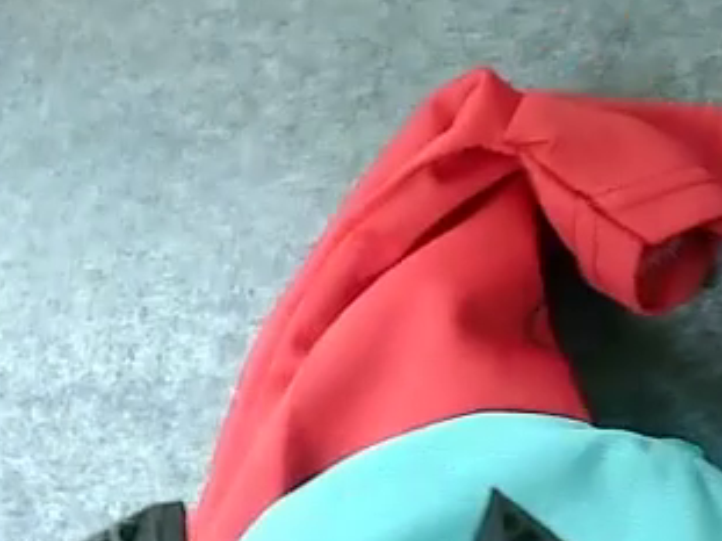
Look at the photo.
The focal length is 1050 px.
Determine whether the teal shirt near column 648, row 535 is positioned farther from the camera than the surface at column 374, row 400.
No
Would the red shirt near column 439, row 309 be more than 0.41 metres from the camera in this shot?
No
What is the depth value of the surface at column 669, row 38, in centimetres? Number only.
33.2
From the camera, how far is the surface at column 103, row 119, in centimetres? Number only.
44.4
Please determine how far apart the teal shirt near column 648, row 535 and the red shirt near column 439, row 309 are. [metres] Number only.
0.072
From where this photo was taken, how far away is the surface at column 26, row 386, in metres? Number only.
0.413
